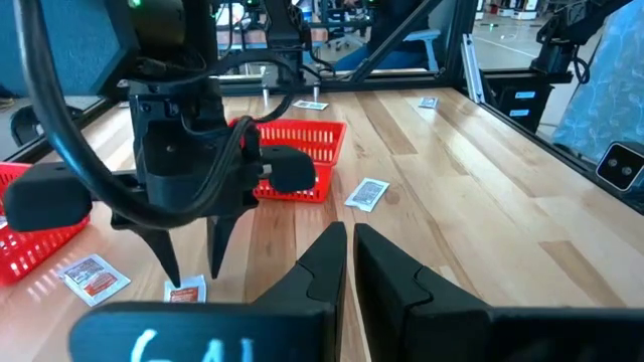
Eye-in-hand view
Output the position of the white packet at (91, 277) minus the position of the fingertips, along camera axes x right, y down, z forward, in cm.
[-21.3, 6.2, 17.0]
